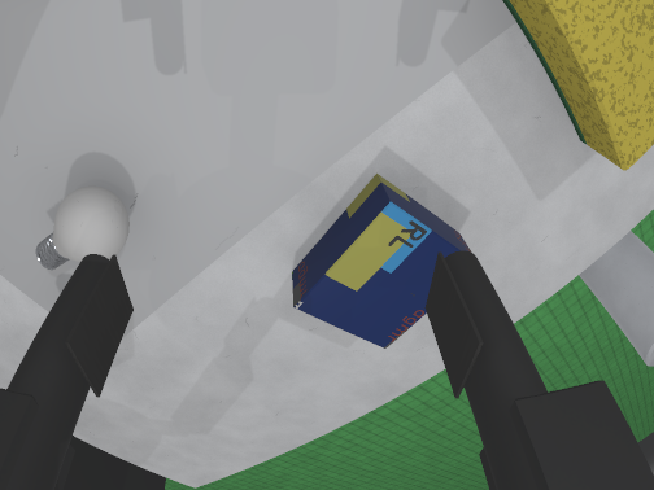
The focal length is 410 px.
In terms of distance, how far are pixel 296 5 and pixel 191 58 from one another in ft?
0.16

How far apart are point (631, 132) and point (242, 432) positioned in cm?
35.5

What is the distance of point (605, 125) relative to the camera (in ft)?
0.49

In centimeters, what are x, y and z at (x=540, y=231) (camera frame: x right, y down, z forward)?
(13.4, -0.7, 23.1)

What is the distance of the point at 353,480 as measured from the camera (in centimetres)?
196.0

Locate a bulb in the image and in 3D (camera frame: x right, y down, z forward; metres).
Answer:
(86,227), at (-0.105, -0.007, 0.156)

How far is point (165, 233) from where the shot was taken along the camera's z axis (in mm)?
202

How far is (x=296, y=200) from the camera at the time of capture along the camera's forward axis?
20.2 cm

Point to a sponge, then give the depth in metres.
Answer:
(604, 27), 0.121 metres

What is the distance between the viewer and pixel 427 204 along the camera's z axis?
0.693 feet

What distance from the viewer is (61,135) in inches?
6.45

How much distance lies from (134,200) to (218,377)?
151mm

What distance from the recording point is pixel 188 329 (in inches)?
9.76

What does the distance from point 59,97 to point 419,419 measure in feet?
5.78

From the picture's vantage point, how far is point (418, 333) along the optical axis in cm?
27.0

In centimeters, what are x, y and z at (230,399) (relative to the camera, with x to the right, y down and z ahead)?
(-7.4, 12.2, 29.6)

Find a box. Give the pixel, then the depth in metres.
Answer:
(374, 265), 0.192 metres
